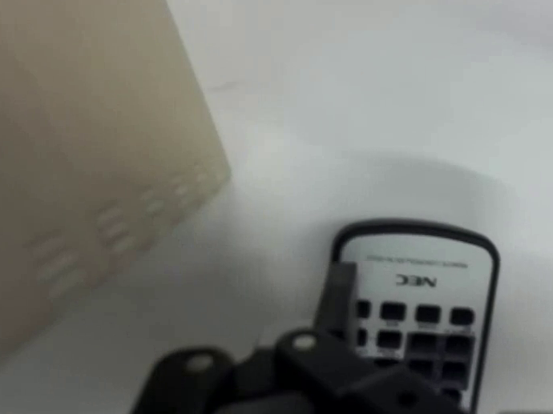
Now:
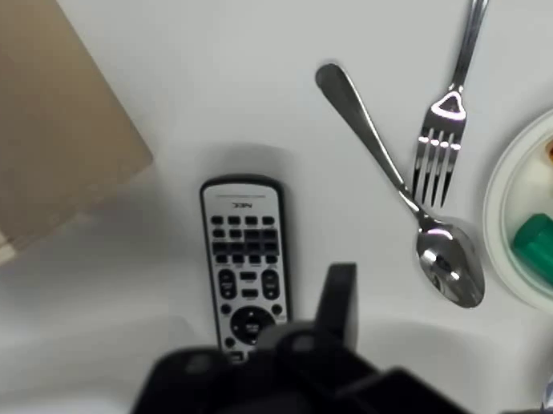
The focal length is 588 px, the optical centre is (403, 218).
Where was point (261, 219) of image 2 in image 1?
[449, 314]
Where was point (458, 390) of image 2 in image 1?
out of view
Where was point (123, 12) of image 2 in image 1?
out of view
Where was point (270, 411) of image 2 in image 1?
on the gripper
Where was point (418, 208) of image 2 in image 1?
out of view
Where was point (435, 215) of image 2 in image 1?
out of view
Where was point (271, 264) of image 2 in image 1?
hidden
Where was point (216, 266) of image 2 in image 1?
hidden
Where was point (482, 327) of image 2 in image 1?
out of view
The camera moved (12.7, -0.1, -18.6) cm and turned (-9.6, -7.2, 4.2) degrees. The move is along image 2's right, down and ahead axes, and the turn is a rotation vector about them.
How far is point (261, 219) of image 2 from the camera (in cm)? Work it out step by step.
Match in image 1: (449, 314)
Lens distortion: small
Corrected for the turn = (449, 314) rotated by (9.6, 7.2, -4.2) degrees = (527, 209)
Disparity in x = 527 - 261 = 266 px
Pixels from centre = 527 - 403 = 124 px
Depth = (focal length · move right - pixels from centre · move ahead) / disparity = (588 · 12.7 - 124 · (-18.6)) / 266 = (7467.6 - (-2306.4)) / 266 = 9774 / 266 = 36.7 cm
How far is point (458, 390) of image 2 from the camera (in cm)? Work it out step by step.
Match in image 1: out of view, so can't triangulate
Depth by eye ≈ 43.2 cm
